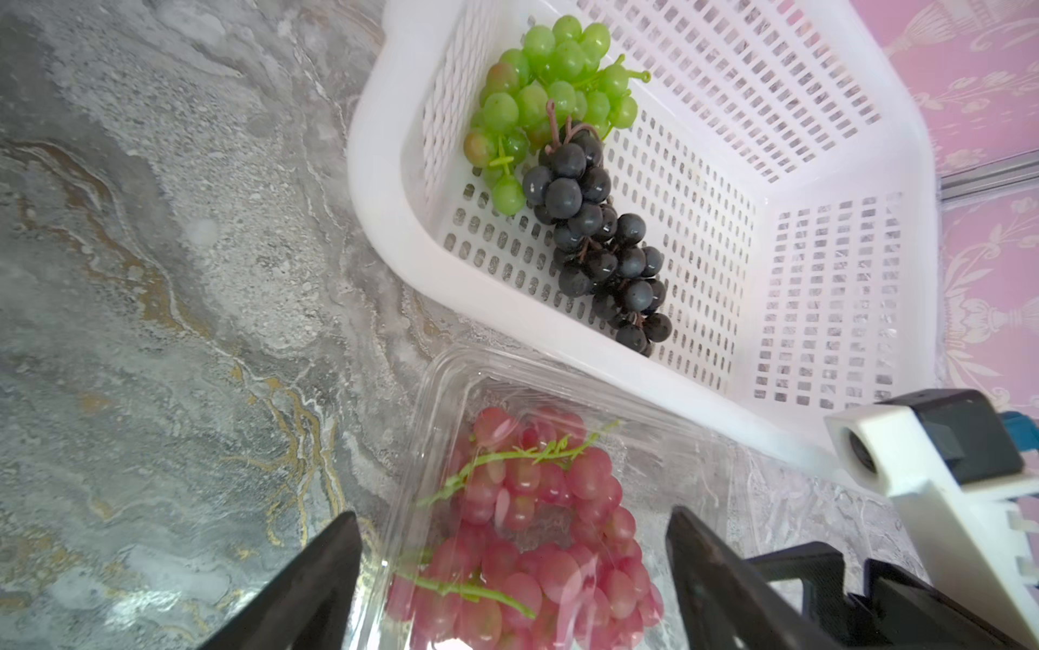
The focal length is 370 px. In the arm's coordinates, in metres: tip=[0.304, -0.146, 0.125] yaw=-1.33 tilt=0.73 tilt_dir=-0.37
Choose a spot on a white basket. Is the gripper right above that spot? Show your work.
White basket: pixel (770, 163)
Where the gripper would land: (419, 441)
Offset right in the image ≈ 0.302 m
Offset up in the image ≈ 0.204 m
Image right, in the arm's axes = (cos(yaw), sin(yaw)) = (cos(-1.33), sin(-1.33)) = (0.238, -0.971)
Image up, in the arm's axes = (-sin(yaw), cos(yaw)) = (0.971, 0.238)
Move = offset right × image right + offset up × image up = 0.302 × (0.238, -0.971) + 0.204 × (0.971, 0.238) = (0.270, -0.245) m
New position = tip + move = (0.304, -0.146) + (0.270, -0.245) = (0.574, -0.391) m
Distance to move = √(0.270² + (-0.245)²) = 0.365 m
Lined up (within 0.02 m)? 0.365 ≥ 0.02, so no
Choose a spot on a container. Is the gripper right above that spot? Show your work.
Container: pixel (672, 461)
Where the gripper would land: (419, 441)
Offset right in the image ≈ 0.189 m
Offset up in the image ≈ -0.031 m
Image right, in the arm's axes = (cos(yaw), sin(yaw)) = (cos(-1.33), sin(-1.33)) = (0.238, -0.971)
Image up, in the arm's axes = (-sin(yaw), cos(yaw)) = (0.971, 0.238)
Move = offset right × image right + offset up × image up = 0.189 × (0.238, -0.971) + (-0.031) × (0.971, 0.238) = (0.015, -0.191) m
New position = tip + move = (0.304, -0.146) + (0.015, -0.191) = (0.319, -0.337) m
Distance to move = √(0.015² + (-0.191)²) = 0.192 m
Lined up (within 0.02 m)? 0.192 ≥ 0.02, so no
